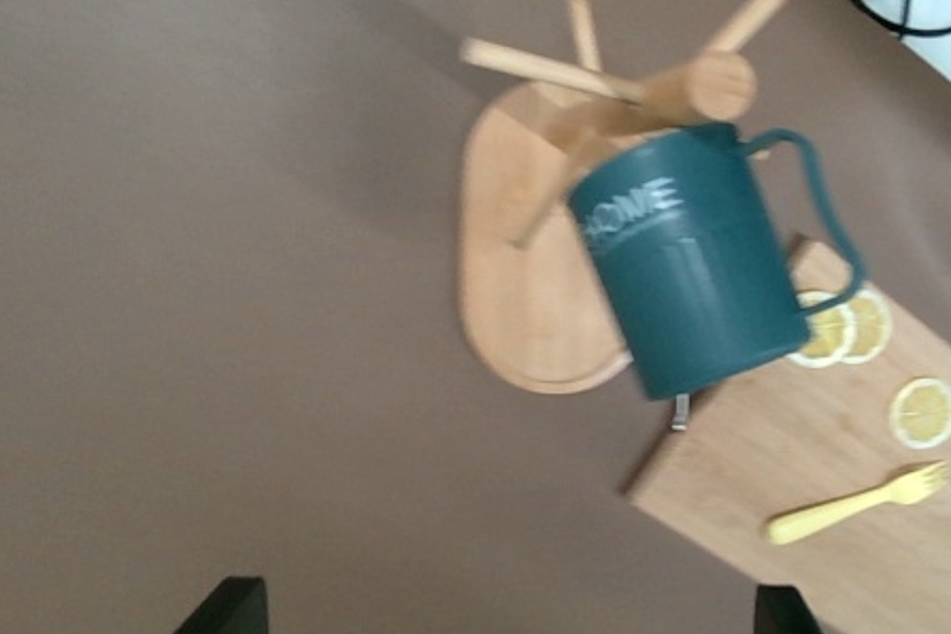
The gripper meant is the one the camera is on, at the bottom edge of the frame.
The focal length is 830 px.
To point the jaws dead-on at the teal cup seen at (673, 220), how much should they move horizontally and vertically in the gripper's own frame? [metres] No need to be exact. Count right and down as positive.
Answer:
(+0.05, -0.09)
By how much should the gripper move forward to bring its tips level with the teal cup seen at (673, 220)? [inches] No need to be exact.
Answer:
6
